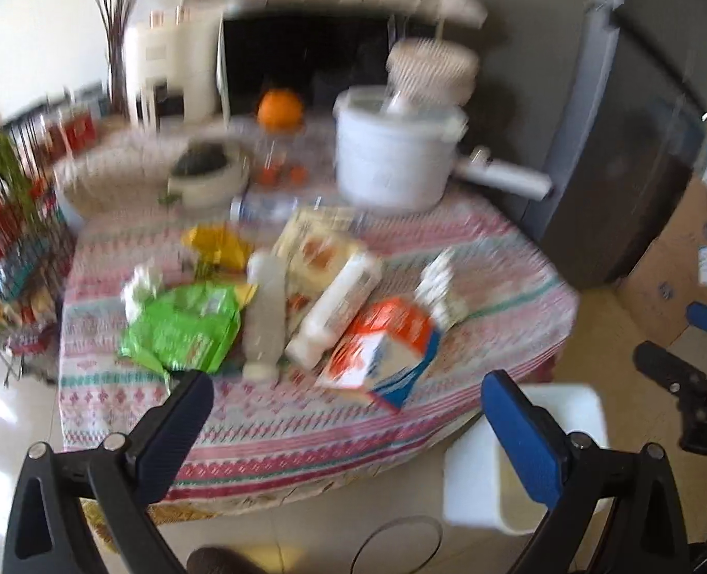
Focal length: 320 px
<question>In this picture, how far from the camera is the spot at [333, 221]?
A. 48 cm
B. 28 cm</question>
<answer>A</answer>
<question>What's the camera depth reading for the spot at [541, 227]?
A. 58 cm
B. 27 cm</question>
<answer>A</answer>
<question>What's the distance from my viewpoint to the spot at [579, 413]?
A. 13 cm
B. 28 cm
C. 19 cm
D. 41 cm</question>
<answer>D</answer>
